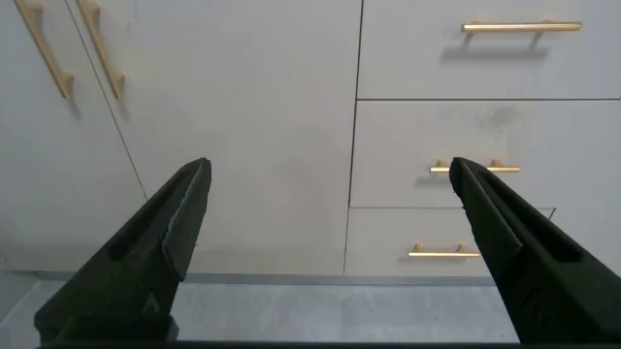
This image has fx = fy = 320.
depth at pixel column 21, row 238 (inches): 29.3
pixel column 26, row 270 distance to camera (inches): 33.2
pixel column 237, row 333 distance from pixel column 81, row 236 (inches): 16.7
range pixel column 26, row 270 to pixel column 16, row 260 (inches): 2.0
depth of pixel column 58, row 242 (inches): 29.6
distance pixel column 308, row 298 to pixel column 21, row 238 (inches): 27.6
pixel column 16, row 260 depth from viewpoint (inches): 31.9
